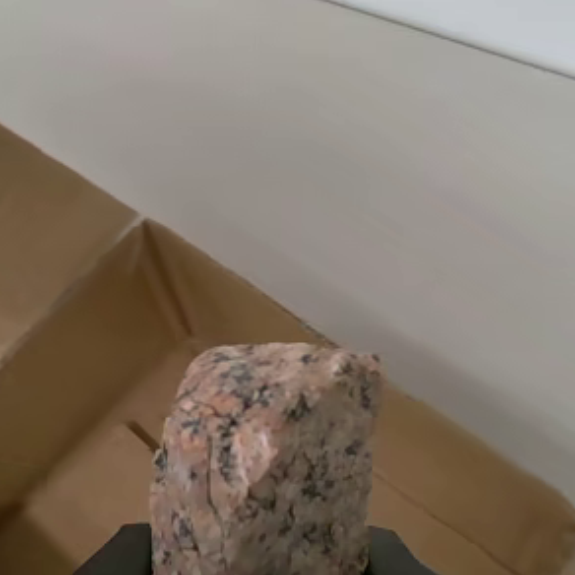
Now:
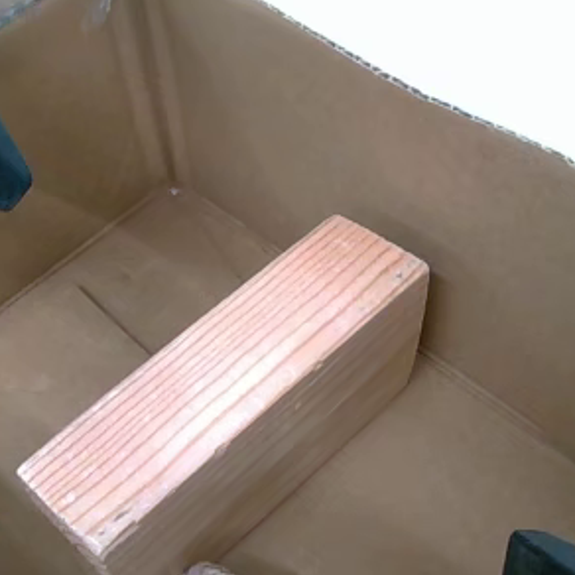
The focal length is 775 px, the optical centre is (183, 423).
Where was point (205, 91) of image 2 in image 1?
[207, 302]
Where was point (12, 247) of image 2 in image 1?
[81, 409]
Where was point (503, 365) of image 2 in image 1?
[419, 489]
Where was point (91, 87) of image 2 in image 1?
[127, 304]
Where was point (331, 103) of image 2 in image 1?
[289, 338]
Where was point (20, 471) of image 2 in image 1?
out of view
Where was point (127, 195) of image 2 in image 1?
[157, 354]
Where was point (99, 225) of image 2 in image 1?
[139, 377]
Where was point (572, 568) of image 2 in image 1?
on the gripper
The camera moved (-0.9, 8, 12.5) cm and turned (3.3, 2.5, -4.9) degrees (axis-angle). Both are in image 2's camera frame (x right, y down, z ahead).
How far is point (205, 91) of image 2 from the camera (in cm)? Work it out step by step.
In image 1: (207, 302)
Lens distortion: small
Without the rotation = (207, 302) rotated by (-3.3, -2.5, 4.9) degrees = (181, 348)
Disparity in y = 348 - 91 = 257 px
Pixels from centre = 348 - 423 = -75 px
Depth = (focal length × move down - pixels from centre × move ahead) / disparity = (775 × 8 - (-75) × 12.5) / 257 = (6200 - (-937.5)) / 257 = 7137.5 / 257 = 27.8 cm
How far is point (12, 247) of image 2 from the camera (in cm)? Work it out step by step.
In image 1: (81, 409)
Lens distortion: small
Without the rotation = (81, 409) rotated by (-3.3, -2.5, 4.9) degrees = (46, 443)
Disparity in y = 443 - 247 = 196 px
Pixels from centre = 443 - 423 = 20 px
Depth = (focal length × move down - pixels from centre × move ahead) / disparity = (775 × 8 - 20 × 12.5) / 196 = (6200 - 250) / 196 = 5950 / 196 = 30.4 cm
